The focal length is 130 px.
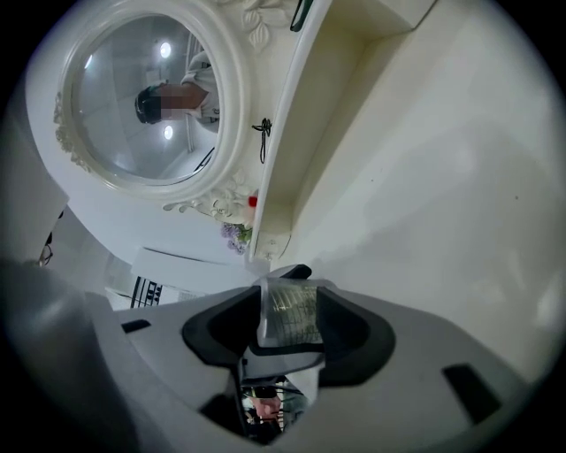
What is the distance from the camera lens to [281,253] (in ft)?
1.14

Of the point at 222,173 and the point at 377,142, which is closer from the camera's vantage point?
the point at 377,142

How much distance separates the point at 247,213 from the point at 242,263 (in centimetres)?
66.9

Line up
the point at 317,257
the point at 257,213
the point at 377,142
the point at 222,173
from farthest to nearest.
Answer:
the point at 222,173 > the point at 257,213 > the point at 317,257 > the point at 377,142

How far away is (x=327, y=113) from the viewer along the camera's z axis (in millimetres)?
176

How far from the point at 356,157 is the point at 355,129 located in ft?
0.13

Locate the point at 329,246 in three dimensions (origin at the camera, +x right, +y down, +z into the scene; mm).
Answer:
(53, 27, 157)

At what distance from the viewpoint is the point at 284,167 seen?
0.26 metres

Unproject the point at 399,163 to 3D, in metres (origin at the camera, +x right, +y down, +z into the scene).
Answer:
(0.084, -0.045, 0.076)

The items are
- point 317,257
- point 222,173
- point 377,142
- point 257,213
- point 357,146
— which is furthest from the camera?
point 222,173

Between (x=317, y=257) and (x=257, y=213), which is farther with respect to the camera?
(x=257, y=213)

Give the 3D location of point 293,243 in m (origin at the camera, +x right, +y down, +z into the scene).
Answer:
(0.016, 0.042, 0.286)

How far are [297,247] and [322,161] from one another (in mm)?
162

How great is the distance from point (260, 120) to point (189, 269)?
3.640 ft

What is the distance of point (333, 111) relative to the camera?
0.566 ft

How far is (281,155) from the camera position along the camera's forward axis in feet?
0.79

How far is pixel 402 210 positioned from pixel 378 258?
0.04 m

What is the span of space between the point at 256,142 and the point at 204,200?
221mm

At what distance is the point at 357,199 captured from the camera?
0.12 metres

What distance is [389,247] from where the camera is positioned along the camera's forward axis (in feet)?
0.27

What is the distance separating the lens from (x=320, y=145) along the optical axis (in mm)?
214

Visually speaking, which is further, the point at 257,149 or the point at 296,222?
the point at 296,222

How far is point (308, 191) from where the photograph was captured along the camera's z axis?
0.805 ft
